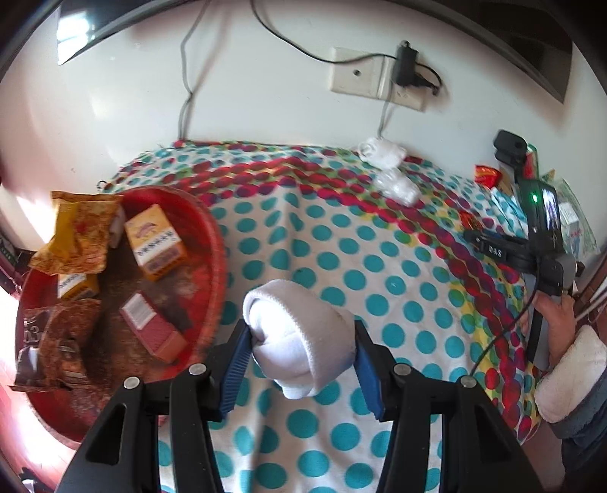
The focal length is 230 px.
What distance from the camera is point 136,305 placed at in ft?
0.54

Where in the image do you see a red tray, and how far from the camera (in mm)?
(216, 265), 187 mm

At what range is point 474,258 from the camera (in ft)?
0.86

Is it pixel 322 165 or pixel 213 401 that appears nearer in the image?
pixel 213 401

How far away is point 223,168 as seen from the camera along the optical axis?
0.35 m

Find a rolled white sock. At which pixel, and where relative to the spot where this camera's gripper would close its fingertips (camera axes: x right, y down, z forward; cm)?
(299, 334), offset (0.0, -0.8, -4.7)

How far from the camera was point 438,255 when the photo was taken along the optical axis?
0.26 m

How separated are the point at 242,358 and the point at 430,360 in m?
0.18

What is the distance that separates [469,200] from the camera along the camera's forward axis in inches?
13.85

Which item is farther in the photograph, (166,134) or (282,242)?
(166,134)

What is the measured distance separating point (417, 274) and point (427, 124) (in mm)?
318

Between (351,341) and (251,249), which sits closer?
(351,341)

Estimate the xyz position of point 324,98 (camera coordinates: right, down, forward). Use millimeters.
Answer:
(44, -286, 333)

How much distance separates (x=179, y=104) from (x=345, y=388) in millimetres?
519

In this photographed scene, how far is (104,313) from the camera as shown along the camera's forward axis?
7.22 inches

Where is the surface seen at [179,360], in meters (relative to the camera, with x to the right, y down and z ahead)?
(-0.103, 0.085, 0.168)

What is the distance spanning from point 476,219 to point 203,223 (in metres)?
0.42

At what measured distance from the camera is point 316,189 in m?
0.32

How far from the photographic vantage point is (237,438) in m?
0.14
